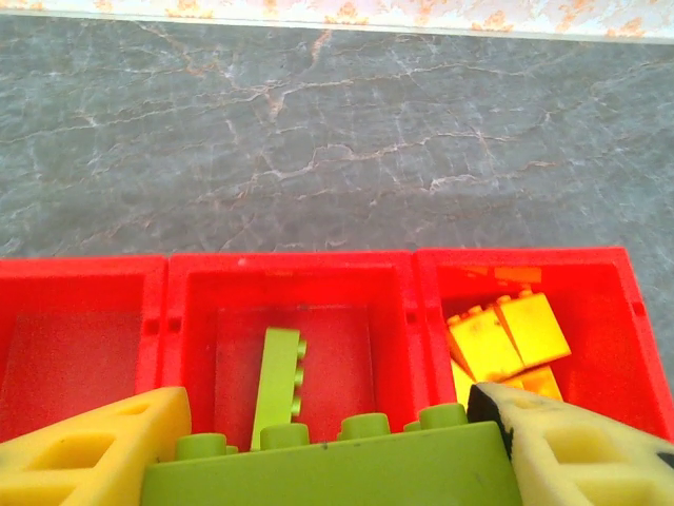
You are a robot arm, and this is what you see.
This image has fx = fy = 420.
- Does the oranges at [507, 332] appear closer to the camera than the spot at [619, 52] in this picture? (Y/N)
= Y
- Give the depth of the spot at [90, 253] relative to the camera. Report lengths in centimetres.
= 27.3
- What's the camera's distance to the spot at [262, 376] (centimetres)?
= 22.4
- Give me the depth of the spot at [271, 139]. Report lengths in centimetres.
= 31.6
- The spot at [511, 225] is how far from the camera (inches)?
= 12.3
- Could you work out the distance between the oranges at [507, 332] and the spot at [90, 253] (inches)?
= 10.7
